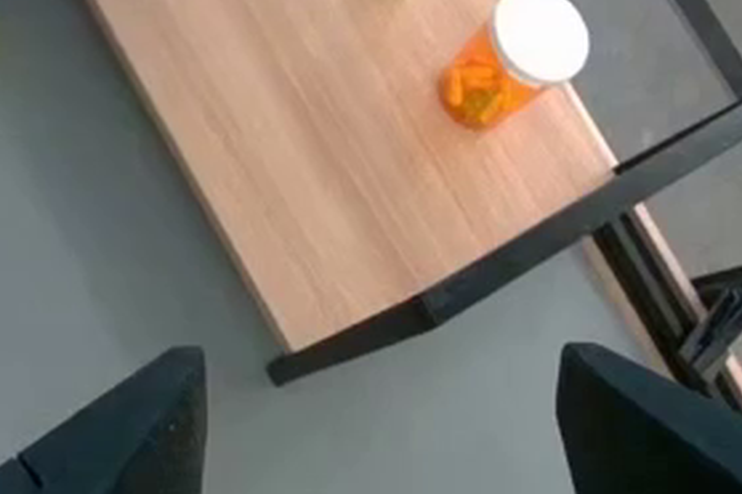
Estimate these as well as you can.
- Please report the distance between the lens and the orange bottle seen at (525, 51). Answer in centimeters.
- about 36.5 centimeters
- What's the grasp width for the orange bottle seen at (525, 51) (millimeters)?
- about 38 millimeters
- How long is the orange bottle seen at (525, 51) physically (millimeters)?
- about 70 millimeters
